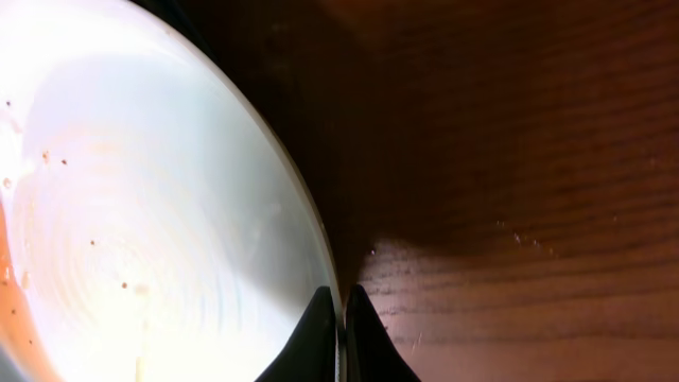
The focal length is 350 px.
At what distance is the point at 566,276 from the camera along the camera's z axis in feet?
0.332

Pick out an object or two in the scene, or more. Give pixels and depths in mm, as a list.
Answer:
- plate (160, 213): 114 mm

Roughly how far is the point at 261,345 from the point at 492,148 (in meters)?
0.097

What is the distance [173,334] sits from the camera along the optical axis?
12.4 cm

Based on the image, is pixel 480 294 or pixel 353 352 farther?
pixel 480 294

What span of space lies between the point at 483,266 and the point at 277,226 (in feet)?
0.212

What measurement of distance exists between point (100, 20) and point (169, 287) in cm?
8.6

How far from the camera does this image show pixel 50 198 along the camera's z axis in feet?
0.410

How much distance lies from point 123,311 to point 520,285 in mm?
139

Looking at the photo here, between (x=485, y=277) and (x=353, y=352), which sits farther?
(x=485, y=277)

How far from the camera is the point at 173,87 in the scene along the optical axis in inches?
4.02

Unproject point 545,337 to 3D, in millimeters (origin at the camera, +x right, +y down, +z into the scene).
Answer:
(65, 46, 106)

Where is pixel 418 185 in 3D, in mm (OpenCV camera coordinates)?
(25, -1, 105)

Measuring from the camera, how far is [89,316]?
13.2cm

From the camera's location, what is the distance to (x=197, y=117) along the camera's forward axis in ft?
0.337

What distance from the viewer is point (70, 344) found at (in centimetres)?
13.8

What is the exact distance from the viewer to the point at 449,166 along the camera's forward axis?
0.103 m
